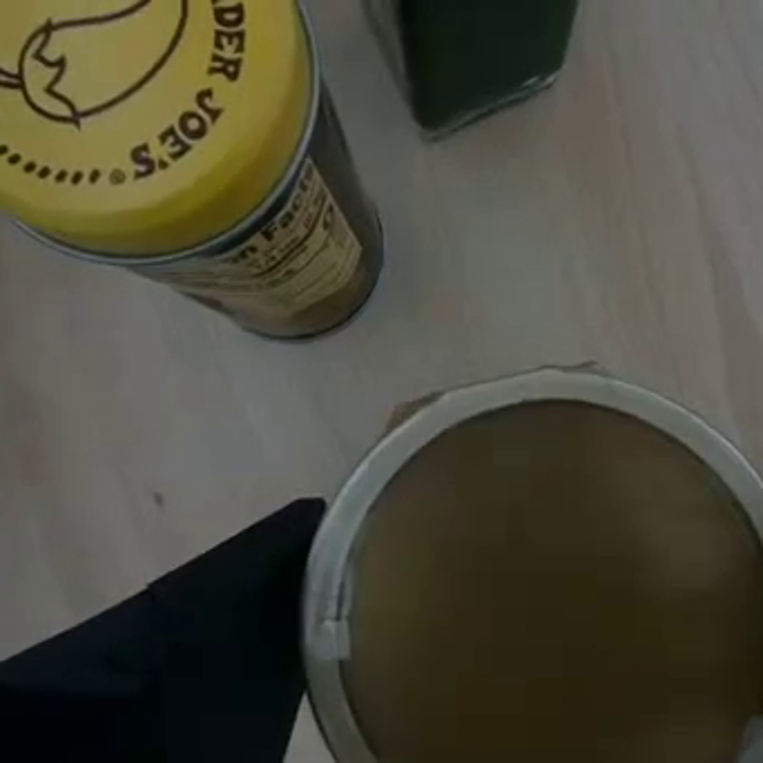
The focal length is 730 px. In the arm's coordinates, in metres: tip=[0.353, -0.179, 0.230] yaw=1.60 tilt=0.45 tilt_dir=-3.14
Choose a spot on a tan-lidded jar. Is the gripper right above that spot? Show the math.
Tan-lidded jar: pixel (549, 590)
Going straight down, the gripper lands at: (533, 528)
Error right in the picture ≈ -0.001 m
Error up in the picture ≈ -0.005 m
Picture right, in the arm's axes = (cos(yaw), sin(yaw)) = (cos(1.60), sin(1.60)) = (-0.029, 1.000)
Picture up, in the arm's axes = (-sin(yaw), cos(yaw)) = (-1.000, -0.029)
Move = error right × picture right + error up × picture up = -0.001 × (-0.029, 1.000) + (-0.005) × (-1.000, -0.029) = (0.005, -0.001) m
New position = tip + move = (0.353, -0.179) + (0.005, -0.001) = (0.358, -0.180) m
Length of the move = √(0.005² + (-0.001)²) = 0.005 m
Lined up (within 0.02 m)? 0.005 < 0.02, so yes
